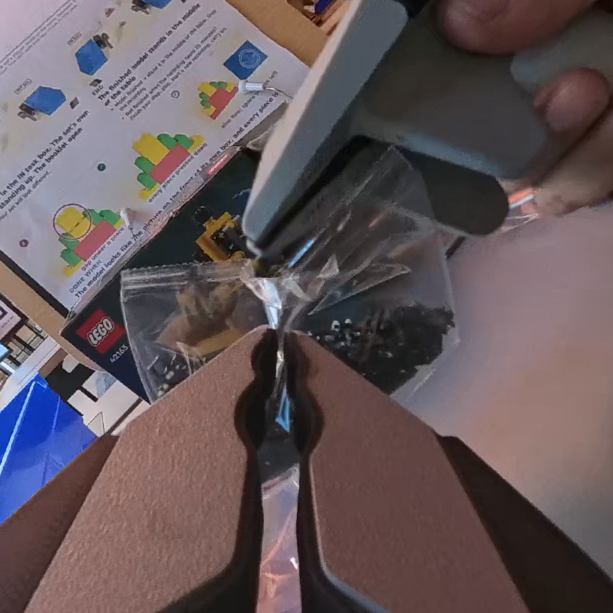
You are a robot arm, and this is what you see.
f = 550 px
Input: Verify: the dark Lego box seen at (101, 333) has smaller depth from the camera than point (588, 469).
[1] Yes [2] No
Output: [2]
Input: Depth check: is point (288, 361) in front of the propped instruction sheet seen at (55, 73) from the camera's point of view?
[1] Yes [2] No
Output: [1]
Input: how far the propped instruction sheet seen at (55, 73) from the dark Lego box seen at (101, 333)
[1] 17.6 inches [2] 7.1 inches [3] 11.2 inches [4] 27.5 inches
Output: [3]
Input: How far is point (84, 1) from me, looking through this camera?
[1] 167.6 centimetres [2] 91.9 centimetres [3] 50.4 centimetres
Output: [3]
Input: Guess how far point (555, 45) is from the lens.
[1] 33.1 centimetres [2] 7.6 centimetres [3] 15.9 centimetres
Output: [3]
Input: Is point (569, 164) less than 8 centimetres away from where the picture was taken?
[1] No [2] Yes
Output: [1]
